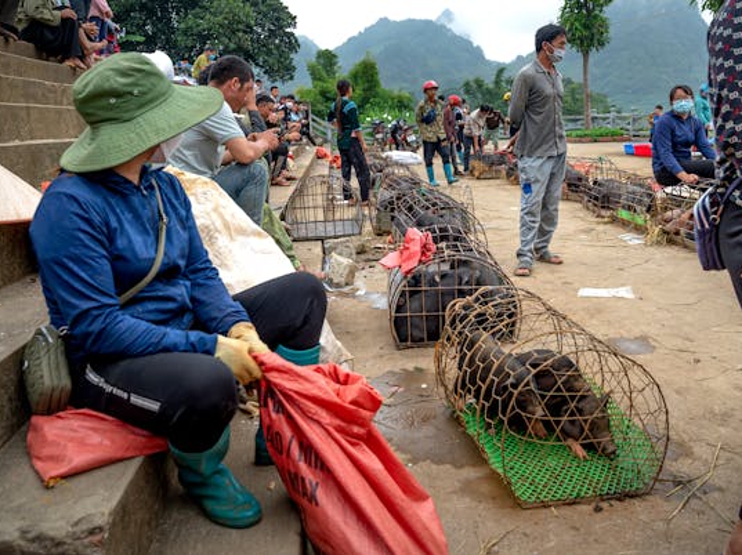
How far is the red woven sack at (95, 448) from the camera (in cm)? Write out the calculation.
Endpoints: (39, 478), (164, 440)
Actual size ≈ 35.4 cm
Size in pixels = √((164 − 39)² + (478 − 440)²) = 131 px
Focal length ≈ 630 px
Distance from the camera = focal length × actual size ÷ size in pixels = 630 × 35.4 ÷ 131 = 170.2 cm
